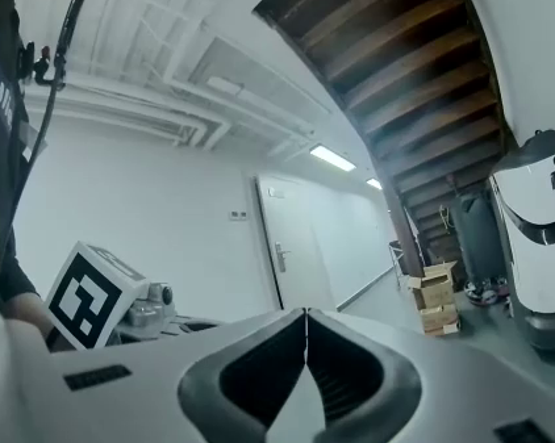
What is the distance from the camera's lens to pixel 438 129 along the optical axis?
1.215 meters

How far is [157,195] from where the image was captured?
62.40 inches

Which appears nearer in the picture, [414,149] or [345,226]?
[414,149]

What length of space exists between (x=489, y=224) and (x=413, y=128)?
3.513ft

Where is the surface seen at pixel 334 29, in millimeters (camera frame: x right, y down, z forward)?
(325, -1254, 938)

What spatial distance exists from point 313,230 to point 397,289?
5.462 feet

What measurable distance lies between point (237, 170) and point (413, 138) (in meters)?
1.817

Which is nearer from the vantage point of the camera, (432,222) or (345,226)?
(432,222)

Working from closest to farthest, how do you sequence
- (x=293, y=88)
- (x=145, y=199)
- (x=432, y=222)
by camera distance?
1. (x=145, y=199)
2. (x=293, y=88)
3. (x=432, y=222)

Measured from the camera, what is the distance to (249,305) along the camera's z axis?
72.25 inches

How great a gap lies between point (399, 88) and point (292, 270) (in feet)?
6.782

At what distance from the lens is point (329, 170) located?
3624mm

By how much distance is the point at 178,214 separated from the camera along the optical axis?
5.466 feet

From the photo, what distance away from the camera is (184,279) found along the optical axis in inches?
61.20

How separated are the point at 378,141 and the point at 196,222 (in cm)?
179.9

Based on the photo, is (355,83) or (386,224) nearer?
(355,83)

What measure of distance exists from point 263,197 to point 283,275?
2.952ft

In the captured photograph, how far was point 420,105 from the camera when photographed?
1.133 m

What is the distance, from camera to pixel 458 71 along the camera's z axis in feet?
2.834

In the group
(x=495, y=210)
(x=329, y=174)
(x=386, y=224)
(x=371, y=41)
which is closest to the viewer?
(x=495, y=210)

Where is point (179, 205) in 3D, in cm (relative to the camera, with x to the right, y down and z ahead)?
(-85.8, -13.0, 169.3)

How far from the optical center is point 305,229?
8.636ft

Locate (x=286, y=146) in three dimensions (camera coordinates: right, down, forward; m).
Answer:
(0.091, -0.929, 2.371)
